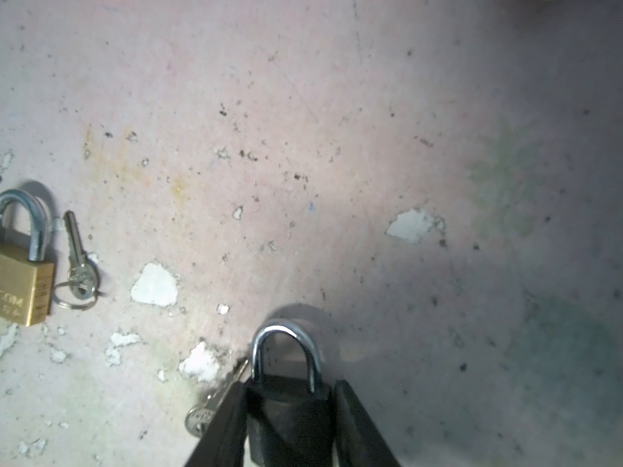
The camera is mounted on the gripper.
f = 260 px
### If the arm must stay on the far side of the black padlock located at [289, 404] from the silver key located at [83, 274], which side of the black padlock located at [289, 404] should it be on, left or right?
right

### Is the silver key located at [83, 274] closer to the image's left edge than to its right edge?
yes

### In an unmirrored copy of the camera image, which side of the small brass padlock located at [13, 276] would the black padlock located at [289, 404] appear on: left or right?
right

### Nudging the small brass padlock located at [13, 276] so it sits further from the image's vertical centre line means moving it which way, left or right?
left

